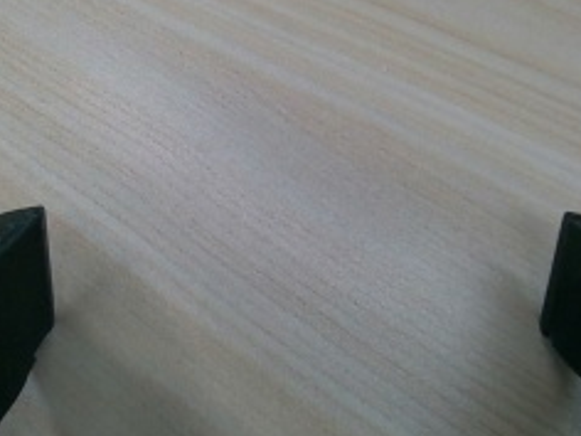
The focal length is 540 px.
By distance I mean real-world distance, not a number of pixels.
> Length of the straight line joining the point at (429, 282) and the point at (8, 171)?
0.091 m
> What's the distance to the point at (208, 50) from the camera position?
0.127 m
> Camera distance of the point at (464, 237)?
0.113 m
> What's the distance to the point at (8, 171) from the camera position?
0.110 m
> distance camera the point at (387, 323)
0.104 m
